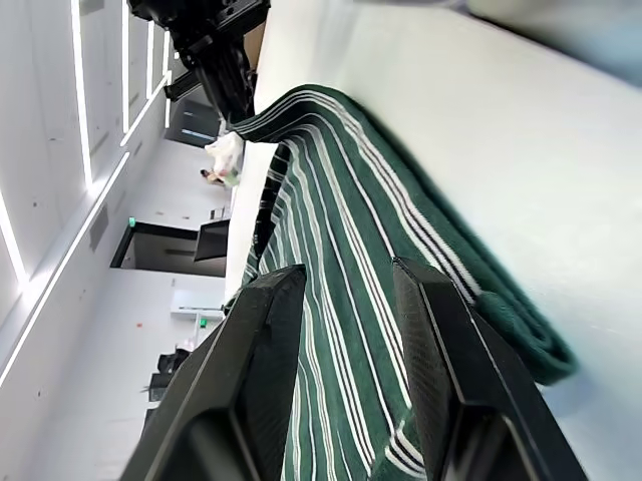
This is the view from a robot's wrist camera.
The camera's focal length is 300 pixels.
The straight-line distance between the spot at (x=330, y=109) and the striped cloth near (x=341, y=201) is 7.6 cm.
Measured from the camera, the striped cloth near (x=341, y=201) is 19.2 cm away.
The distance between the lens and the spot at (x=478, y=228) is 10.7 cm.
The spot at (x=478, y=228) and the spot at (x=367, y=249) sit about 6.3 cm from each other.
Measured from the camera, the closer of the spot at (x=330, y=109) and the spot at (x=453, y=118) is the spot at (x=453, y=118).
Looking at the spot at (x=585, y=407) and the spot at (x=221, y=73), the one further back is the spot at (x=221, y=73).
